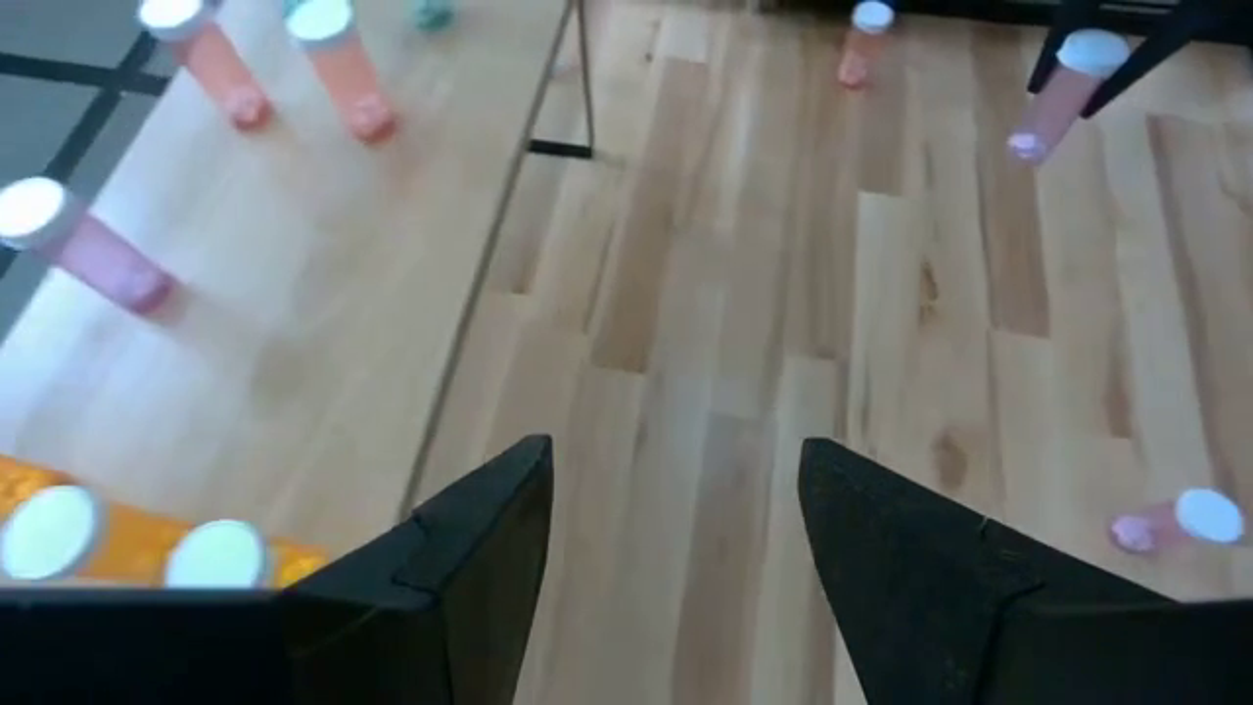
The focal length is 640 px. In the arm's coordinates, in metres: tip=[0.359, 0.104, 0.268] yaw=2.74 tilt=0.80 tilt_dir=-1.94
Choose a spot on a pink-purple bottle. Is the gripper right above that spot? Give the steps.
Pink-purple bottle: at (1199, 517)
Spot straight below the gripper: (667, 606)
Error right in the picture: about 0.270 m
Error up in the picture: about 0.035 m
Picture right, in the arm's axes = (cos(yaw), sin(yaw)) = (cos(2.74), sin(2.74)) = (-0.920, 0.391)
Picture up, in the arm's axes = (-sin(yaw), cos(yaw)) = (-0.391, -0.920)
Move = error right * picture right + error up * picture up = 0.270 * (-0.920, 0.391) + 0.035 * (-0.391, -0.920) = (-0.262, 0.073) m
Target = tip + move = (0.359, 0.104) + (-0.262, 0.073) = (0.097, 0.177) m
Length of the move = sqrt((-0.262)^2 + 0.073^2) = 0.272 m
Lined up (within 0.02 m)? 0.272 >= 0.02, so no
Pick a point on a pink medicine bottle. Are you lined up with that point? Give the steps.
Pink medicine bottle: at (220, 75)
Spot straight below the gripper: (667, 606)
Error right in the picture: about -0.211 m
Error up in the picture: about 0.222 m
Picture right, in the arm's axes = (cos(yaw), sin(yaw)) = (cos(2.74), sin(2.74)) = (-0.920, 0.391)
Picture up, in the arm's axes = (-sin(yaw), cos(yaw)) = (-0.391, -0.920)
Move = error right * picture right + error up * picture up = -0.211 * (-0.920, 0.391) + 0.222 * (-0.391, -0.920) = (0.107, -0.287) m
Target = tip + move = (0.359, 0.104) + (0.107, -0.287) = (0.466, -0.183) m
Length of the move = sqrt(0.107^2 + (-0.287)^2) = 0.306 m
Lined up (within 0.02 m)? 0.306 >= 0.02, so no
